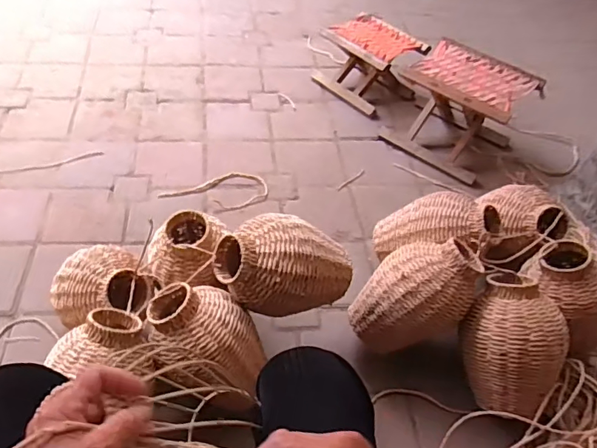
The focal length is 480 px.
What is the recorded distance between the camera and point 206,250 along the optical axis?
33.41 inches

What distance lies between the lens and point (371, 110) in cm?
164.6

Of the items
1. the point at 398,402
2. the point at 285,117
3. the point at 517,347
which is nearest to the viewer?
the point at 517,347

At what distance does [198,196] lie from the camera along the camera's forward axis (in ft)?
4.263

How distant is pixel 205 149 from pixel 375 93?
2.238ft

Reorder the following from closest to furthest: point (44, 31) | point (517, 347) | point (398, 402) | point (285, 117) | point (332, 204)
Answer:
point (517, 347) → point (398, 402) → point (332, 204) → point (285, 117) → point (44, 31)

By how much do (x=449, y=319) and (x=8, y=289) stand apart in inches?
36.41

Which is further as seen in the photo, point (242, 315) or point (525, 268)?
point (525, 268)

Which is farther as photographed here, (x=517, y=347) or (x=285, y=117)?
(x=285, y=117)

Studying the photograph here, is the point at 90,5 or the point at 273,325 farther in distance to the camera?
the point at 90,5

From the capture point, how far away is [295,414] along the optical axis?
451mm

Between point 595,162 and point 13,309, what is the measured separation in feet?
5.101

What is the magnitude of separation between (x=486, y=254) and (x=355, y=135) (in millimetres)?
664

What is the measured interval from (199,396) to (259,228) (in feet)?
1.021

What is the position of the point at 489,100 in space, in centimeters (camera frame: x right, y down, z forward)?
(50.0, -32.2, 138.2)

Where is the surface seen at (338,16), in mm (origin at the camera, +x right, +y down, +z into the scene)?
(154, -880, 2176)

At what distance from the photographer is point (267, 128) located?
5.114 feet

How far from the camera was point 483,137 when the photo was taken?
1626 mm

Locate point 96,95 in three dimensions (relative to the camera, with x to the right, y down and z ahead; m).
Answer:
(-0.674, -0.423, 1.570)

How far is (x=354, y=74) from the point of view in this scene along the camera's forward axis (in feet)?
5.788

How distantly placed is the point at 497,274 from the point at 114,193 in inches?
37.25

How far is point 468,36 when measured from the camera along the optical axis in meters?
2.327

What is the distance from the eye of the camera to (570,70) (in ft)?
7.012
